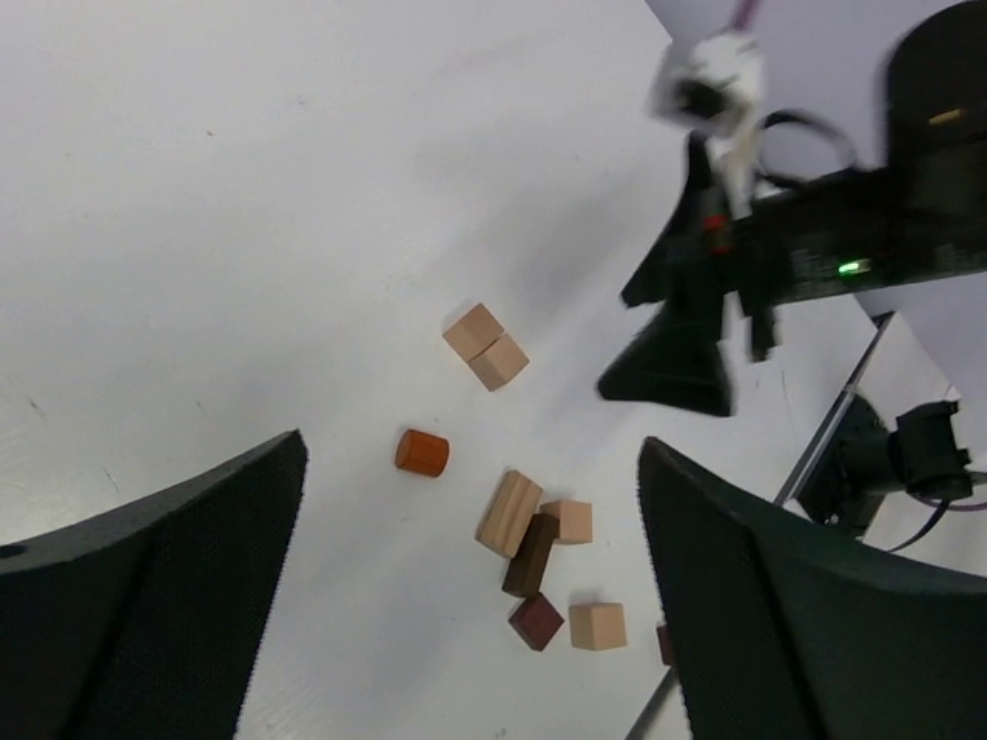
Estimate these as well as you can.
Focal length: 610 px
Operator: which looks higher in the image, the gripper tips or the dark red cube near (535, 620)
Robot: the gripper tips
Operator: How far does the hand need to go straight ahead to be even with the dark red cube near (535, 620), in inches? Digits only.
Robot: 2
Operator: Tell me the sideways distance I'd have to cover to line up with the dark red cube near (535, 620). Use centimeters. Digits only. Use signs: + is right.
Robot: +4
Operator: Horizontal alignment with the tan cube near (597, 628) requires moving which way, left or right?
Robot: right
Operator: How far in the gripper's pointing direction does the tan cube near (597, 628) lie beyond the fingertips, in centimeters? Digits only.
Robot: 6
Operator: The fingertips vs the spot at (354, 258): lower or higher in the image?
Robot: lower
